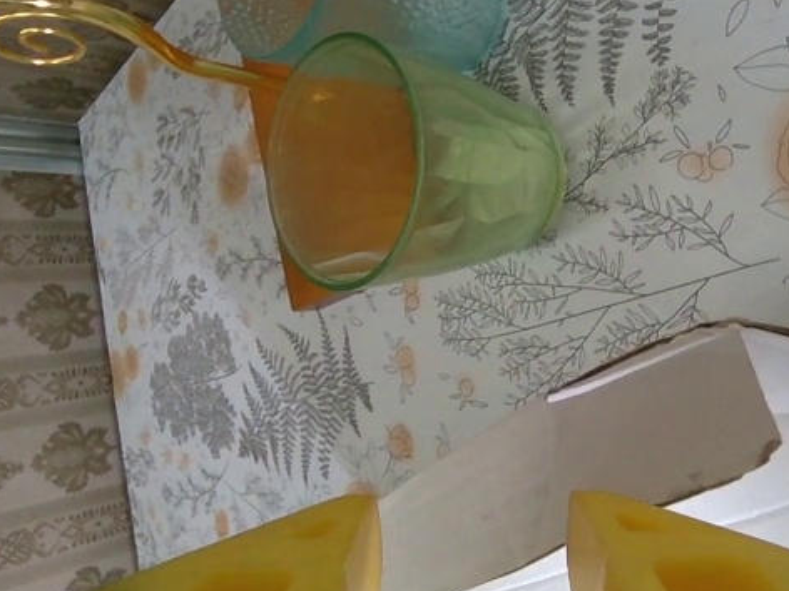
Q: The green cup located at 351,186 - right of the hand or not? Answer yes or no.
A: No
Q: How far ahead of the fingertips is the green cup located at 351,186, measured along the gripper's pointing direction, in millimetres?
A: About 180 millimetres
